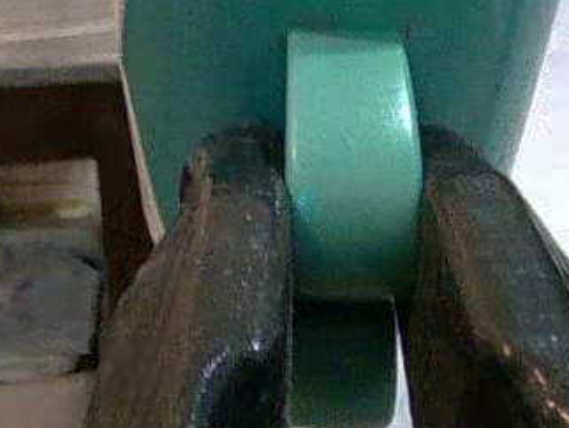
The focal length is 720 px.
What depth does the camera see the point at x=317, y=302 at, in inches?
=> About 3.2 in.
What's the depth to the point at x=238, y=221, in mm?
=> About 70 mm.
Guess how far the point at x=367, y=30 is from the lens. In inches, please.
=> About 3.4 in.
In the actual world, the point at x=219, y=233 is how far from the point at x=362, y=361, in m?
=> About 0.032 m.
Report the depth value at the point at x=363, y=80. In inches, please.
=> About 3.2 in.
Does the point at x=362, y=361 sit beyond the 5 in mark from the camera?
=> No.
